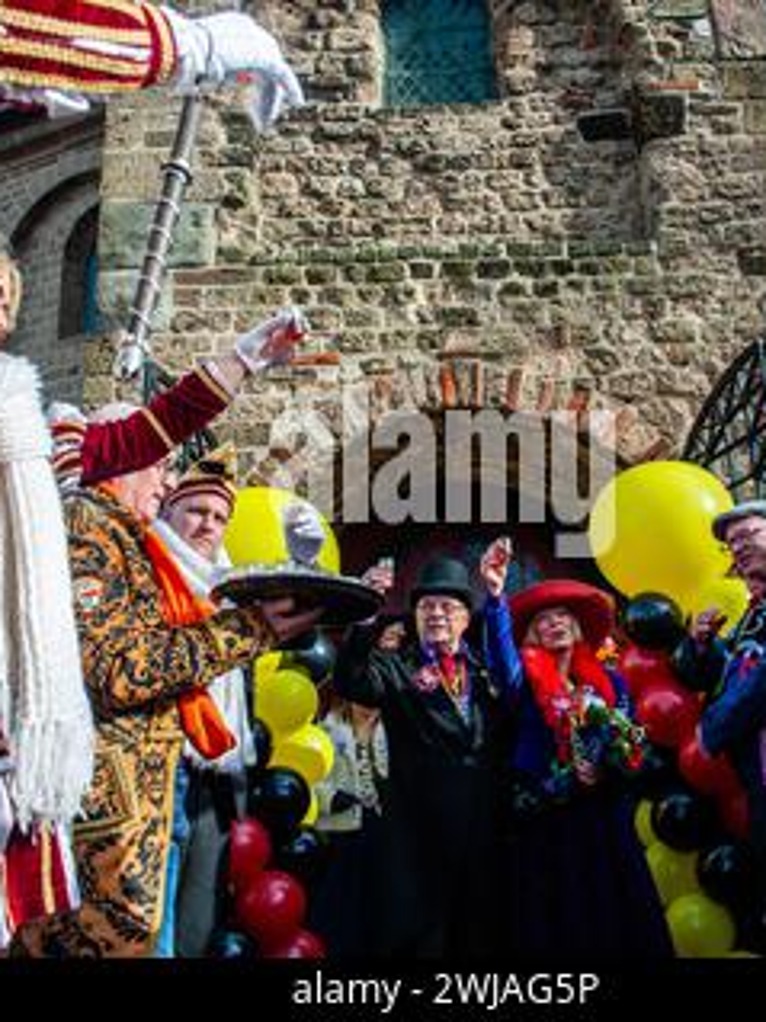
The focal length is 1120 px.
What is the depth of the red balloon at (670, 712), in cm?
400.8
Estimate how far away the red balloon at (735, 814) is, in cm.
398.2
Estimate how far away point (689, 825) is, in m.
3.973
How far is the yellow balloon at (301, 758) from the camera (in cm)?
422.7
